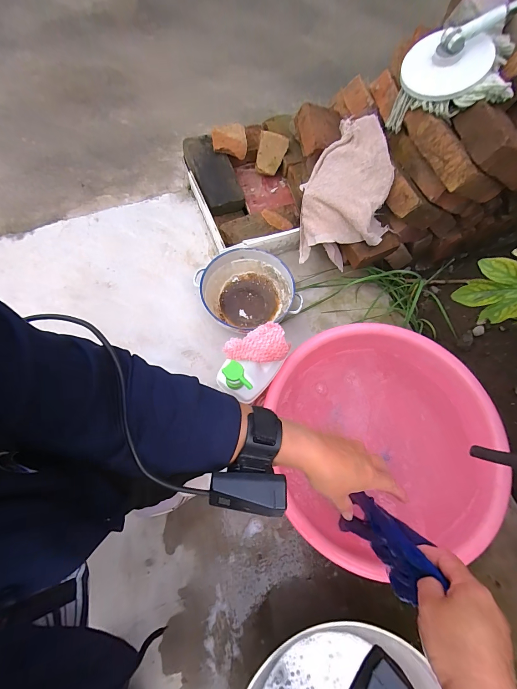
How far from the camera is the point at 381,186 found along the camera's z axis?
692 mm

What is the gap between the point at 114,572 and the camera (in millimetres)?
608

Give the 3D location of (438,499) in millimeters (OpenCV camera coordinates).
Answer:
(327, 281, 561)

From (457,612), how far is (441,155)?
72.7 cm

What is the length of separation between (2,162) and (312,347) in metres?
1.103

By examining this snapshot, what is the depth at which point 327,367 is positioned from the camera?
0.681m

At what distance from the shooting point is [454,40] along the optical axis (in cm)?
57.6

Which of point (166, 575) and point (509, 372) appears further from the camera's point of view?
point (509, 372)

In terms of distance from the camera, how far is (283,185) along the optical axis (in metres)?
1.031

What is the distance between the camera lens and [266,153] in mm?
975

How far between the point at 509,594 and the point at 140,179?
140.8 centimetres

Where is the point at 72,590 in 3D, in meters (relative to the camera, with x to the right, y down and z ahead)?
(-0.143, 0.188, 0.236)

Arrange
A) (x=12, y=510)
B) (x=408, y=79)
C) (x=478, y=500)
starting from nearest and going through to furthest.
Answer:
(x=12, y=510) → (x=478, y=500) → (x=408, y=79)

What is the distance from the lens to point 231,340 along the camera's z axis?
558 millimetres

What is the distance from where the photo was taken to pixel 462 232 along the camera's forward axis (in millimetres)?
814

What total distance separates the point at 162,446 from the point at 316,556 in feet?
1.753

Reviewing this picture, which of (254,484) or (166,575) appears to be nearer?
(254,484)

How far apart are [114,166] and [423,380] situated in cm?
111.3

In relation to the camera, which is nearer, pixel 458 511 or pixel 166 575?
pixel 458 511

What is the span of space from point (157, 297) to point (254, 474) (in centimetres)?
67.9

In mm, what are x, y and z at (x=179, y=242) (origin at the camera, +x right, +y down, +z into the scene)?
(-239, -306, 930)

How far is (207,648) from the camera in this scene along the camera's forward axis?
0.573 meters

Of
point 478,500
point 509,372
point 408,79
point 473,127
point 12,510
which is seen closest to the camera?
point 12,510
